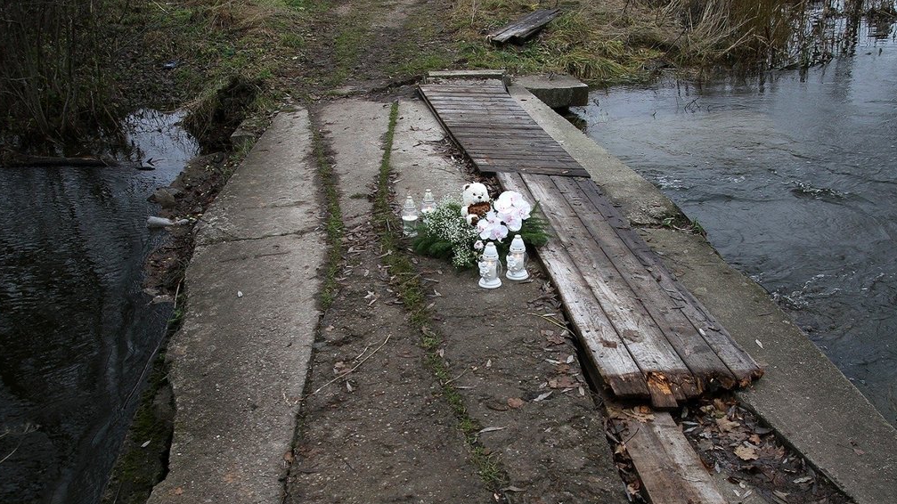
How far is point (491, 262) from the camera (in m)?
4.02
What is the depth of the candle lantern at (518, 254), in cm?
408.0
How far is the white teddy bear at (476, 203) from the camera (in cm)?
444.1
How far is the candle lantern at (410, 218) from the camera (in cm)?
453.9
